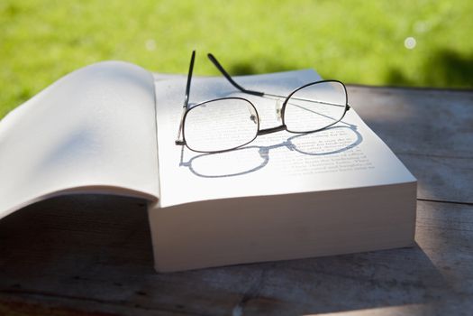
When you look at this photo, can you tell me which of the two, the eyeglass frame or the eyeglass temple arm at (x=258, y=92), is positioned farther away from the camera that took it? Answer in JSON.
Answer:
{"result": "eyeglass temple arm"}
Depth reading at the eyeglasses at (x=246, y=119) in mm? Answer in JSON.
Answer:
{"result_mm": 649}
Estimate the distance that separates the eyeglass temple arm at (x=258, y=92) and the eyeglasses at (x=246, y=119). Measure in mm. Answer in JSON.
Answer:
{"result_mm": 84}
